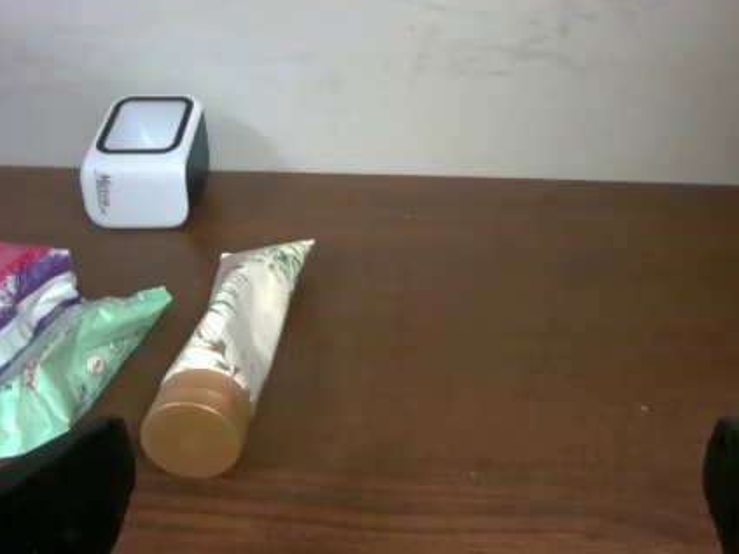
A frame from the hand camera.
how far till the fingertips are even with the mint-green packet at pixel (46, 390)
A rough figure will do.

15 centimetres.

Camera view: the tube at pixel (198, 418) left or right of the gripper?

It's left for the tube at pixel (198, 418).

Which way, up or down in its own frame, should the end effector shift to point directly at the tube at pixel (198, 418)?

To aim directly at the tube at pixel (198, 418), the end effector must shift, in its own frame, down.

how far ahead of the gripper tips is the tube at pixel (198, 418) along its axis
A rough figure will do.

That'd be 14 centimetres.

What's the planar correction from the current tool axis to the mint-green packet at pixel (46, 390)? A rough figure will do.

Go 18 centimetres to the left and 11 centimetres down.

